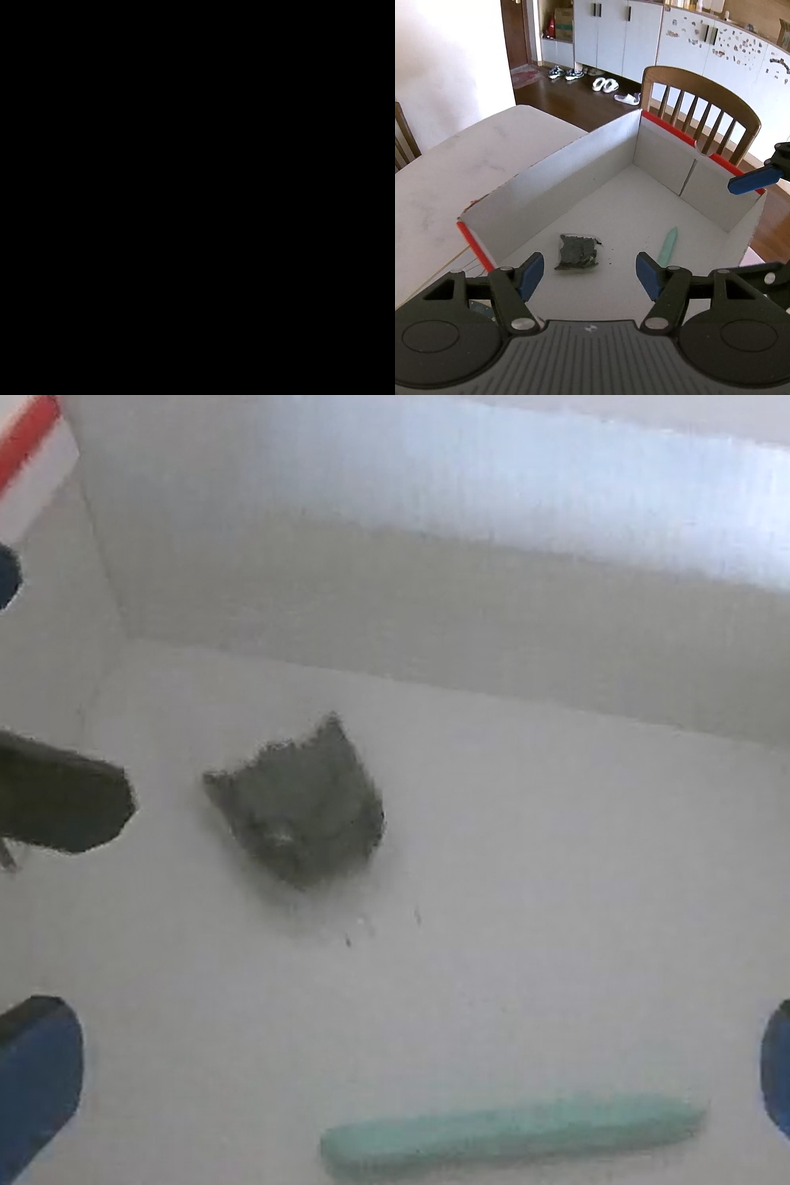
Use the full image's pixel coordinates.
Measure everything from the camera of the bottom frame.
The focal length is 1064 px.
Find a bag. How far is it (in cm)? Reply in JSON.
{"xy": [300, 819], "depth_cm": 28.8}
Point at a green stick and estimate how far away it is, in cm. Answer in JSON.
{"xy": [512, 1135], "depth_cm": 26.0}
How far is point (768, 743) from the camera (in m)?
0.323
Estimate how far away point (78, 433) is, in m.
0.293
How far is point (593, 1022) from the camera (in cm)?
28.2
